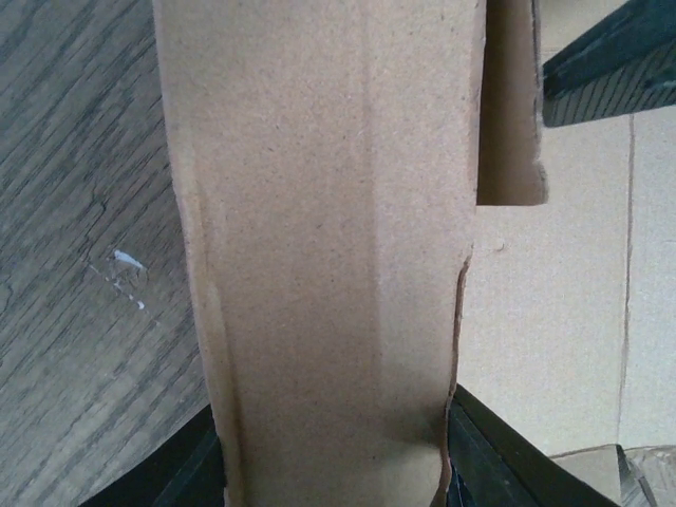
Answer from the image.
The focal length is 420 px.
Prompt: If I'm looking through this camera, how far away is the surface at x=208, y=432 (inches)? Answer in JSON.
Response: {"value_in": 2.7}

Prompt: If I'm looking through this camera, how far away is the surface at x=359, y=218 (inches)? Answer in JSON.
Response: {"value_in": 2.6}

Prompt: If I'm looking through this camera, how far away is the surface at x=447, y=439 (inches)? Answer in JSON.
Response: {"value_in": 3.2}

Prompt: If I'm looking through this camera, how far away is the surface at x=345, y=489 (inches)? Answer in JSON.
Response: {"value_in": 3.0}

